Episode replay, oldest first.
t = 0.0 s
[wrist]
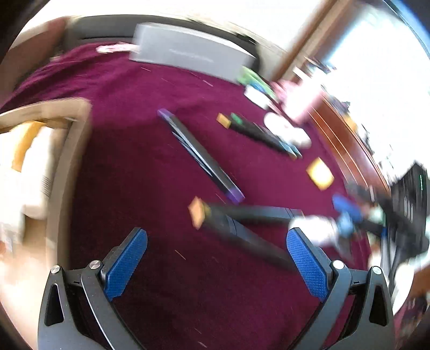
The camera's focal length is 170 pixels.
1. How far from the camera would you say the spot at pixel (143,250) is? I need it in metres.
0.098 meters
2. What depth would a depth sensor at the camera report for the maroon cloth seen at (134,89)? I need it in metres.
0.220 meters
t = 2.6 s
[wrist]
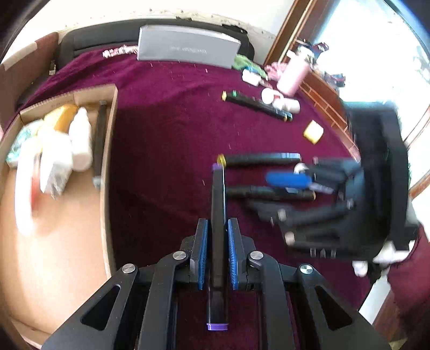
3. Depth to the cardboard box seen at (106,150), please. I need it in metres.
0.121 meters
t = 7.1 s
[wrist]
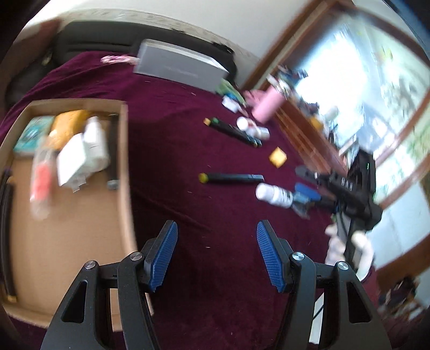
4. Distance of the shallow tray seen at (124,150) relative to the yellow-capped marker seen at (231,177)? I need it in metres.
0.175 meters
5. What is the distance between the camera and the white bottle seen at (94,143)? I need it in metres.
0.158 meters
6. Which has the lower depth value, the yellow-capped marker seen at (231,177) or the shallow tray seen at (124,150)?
the shallow tray
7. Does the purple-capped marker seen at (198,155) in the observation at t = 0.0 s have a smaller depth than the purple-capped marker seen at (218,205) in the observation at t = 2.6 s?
nope
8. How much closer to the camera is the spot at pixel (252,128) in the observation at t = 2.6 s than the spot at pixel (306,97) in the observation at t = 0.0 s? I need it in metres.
0.100 meters
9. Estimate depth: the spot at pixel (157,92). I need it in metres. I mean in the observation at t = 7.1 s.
0.354 meters
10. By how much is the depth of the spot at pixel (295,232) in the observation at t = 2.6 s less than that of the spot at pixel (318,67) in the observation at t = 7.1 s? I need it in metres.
0.890 meters
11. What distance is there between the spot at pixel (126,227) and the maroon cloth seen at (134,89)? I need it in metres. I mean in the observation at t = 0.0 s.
0.227 meters
